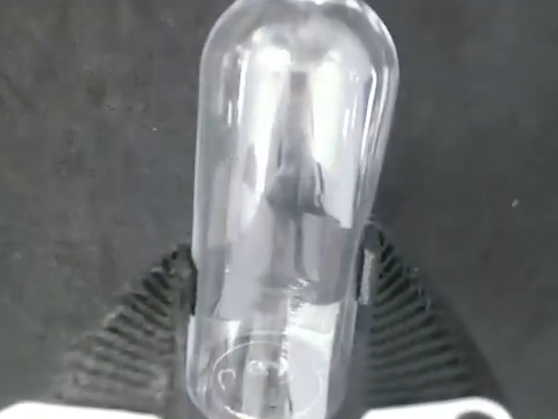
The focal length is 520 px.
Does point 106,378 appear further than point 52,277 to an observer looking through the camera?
No

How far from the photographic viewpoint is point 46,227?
0.178 metres

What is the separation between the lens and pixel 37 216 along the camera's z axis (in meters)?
0.177

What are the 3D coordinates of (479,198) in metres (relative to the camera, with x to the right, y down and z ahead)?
(0.064, -0.003, 0.161)

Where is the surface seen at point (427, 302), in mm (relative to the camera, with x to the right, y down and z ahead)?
(31, 19, 106)

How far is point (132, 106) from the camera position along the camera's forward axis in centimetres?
16.2

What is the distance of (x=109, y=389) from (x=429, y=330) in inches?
2.26

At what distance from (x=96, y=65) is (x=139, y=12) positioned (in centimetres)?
2.1

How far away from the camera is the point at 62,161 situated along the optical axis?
0.557ft

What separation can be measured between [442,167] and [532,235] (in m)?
0.038

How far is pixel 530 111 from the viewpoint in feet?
0.497

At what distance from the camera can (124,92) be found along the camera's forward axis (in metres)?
0.161

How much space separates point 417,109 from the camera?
155 mm

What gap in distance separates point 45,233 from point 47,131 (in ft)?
0.112

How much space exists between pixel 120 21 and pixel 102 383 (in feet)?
0.355

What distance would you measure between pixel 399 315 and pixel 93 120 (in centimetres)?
11.3

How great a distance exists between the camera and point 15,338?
7.59 inches

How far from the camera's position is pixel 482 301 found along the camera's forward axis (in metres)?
0.171

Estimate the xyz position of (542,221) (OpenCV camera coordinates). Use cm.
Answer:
(8.4, 0.4, 16.1)

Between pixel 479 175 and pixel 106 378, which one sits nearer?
pixel 106 378
